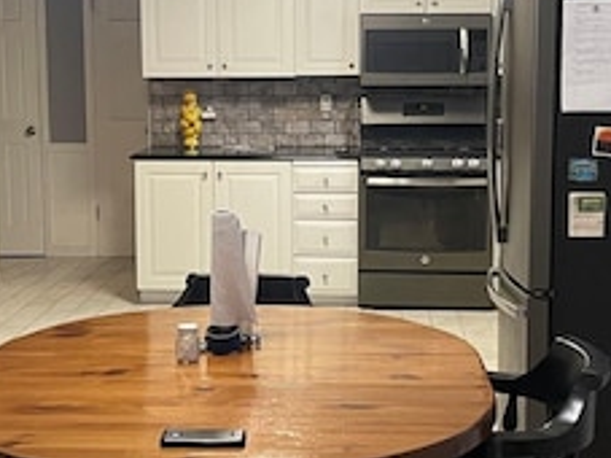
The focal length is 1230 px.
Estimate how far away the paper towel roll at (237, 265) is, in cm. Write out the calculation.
Endpoints: (235, 212), (233, 328)
True size: about 27.5 cm
Apparent size = sqrt((235 - 233)^2 + (328 - 212)^2) = 116 px
Depth = focal length * true size / apparent size = 1230 * 27.5 / 116 = 291.6 cm
